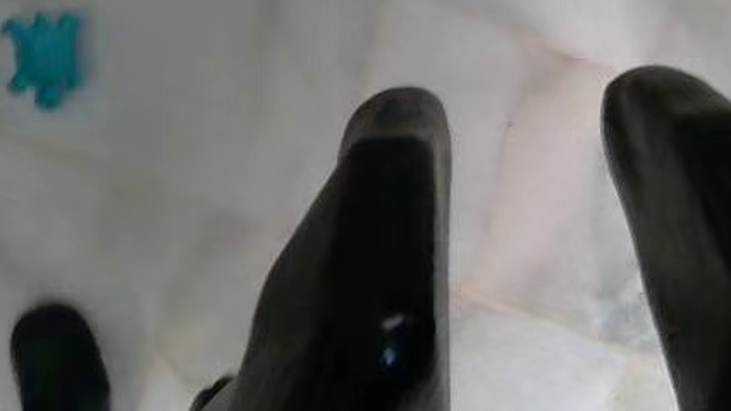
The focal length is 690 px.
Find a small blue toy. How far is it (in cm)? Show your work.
Location: (45, 42)
Opposite edges: (40, 14), (46, 110)
Span in the image = √((46 - 40)² + (110 - 14)²) = 96 px
Actual span ≈ 9.0 cm
Depth = focal length × actual span / span in the image = 690 × 9.0 / 96 = 64.7 cm
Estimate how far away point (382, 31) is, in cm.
67.3
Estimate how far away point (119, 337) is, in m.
0.628
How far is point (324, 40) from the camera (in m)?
0.669
